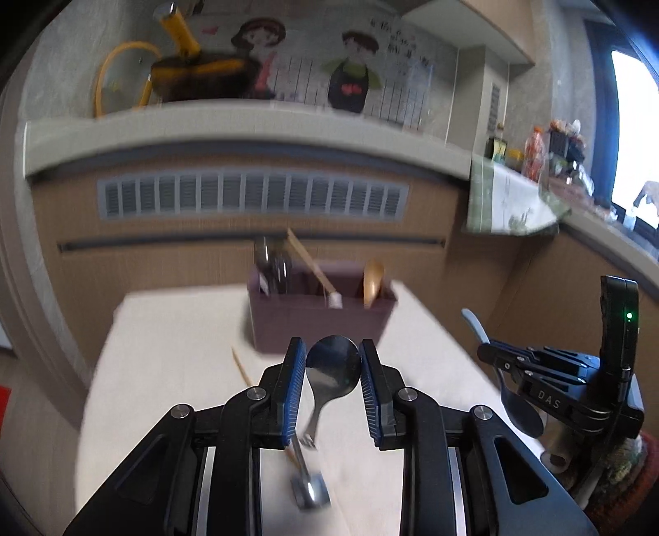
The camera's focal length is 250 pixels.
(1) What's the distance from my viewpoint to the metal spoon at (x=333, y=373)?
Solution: 11.6 centimetres
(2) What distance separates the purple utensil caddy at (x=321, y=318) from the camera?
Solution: 30.9 centimetres
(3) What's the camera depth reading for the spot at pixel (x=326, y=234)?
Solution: 47.6 centimetres
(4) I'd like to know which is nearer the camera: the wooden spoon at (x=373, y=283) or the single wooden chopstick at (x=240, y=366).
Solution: the single wooden chopstick
